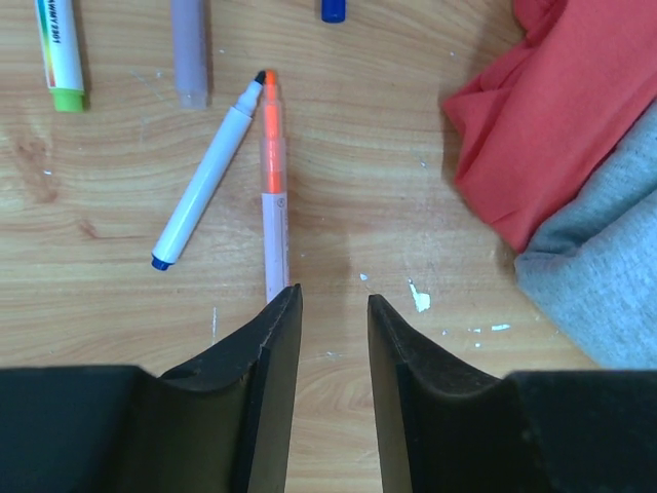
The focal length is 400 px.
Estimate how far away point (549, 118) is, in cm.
13.5
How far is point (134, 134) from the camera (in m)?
0.15
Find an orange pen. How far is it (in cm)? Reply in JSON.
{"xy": [272, 148], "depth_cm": 15.8}
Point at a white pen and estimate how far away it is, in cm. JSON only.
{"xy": [222, 149], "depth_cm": 15.1}
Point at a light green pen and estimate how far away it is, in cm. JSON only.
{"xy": [55, 17], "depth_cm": 13.5}
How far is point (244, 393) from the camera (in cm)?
6.9
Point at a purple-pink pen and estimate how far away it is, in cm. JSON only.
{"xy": [188, 92], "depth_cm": 14.6}
